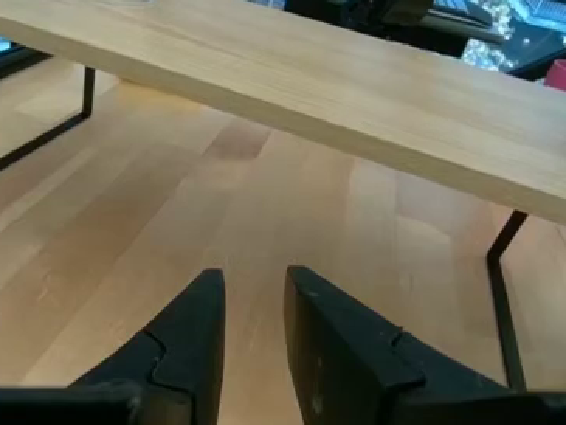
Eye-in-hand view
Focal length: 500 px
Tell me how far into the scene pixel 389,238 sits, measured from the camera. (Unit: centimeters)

43.8 centimeters.

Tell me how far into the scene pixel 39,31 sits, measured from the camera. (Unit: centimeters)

22.6 centimeters.

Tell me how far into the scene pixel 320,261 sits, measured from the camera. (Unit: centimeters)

38.2 centimeters.

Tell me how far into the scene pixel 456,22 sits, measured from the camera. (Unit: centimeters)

104.8 centimeters.

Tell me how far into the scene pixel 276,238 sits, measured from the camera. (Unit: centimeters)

39.2 centimeters.

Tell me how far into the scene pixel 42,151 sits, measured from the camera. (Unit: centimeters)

40.0 centimeters.

